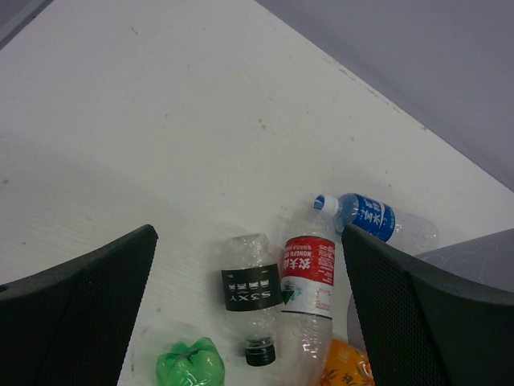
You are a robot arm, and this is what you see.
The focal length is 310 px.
Suppose wrapping paper unrolled sideways across the frame reached the green bottle near (197, 365) first and the blue-capped bottle near (405, 231) second. Which edge, left or right, did it start at?
left
If the green bottle near (197, 365) tows the blue-capped bottle near (405, 231) behind it, which way is the pair heading in the image, right or left?
left
Trimming the picture strip by strip from its bottom, does the blue-capped bottle near (405, 231) survive longer than the green bottle near (197, 365)?
yes
